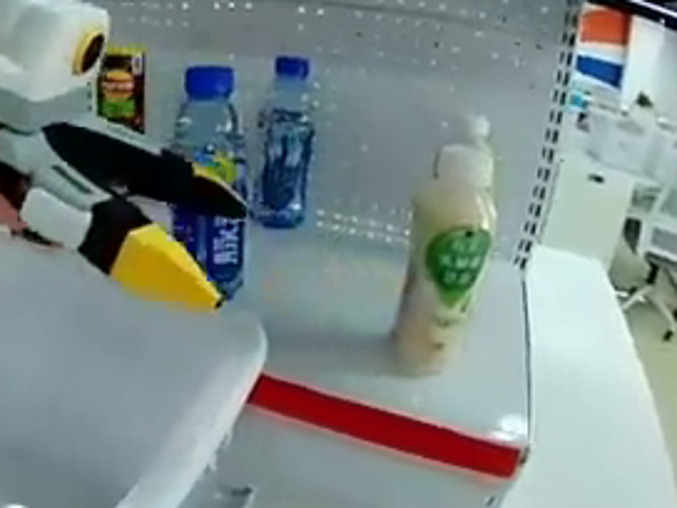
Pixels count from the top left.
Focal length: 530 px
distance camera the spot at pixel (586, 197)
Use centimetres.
The camera is 235.9 cm from the spot at pixel (586, 197).
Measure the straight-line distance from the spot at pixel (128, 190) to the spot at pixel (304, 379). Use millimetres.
About 193 mm.
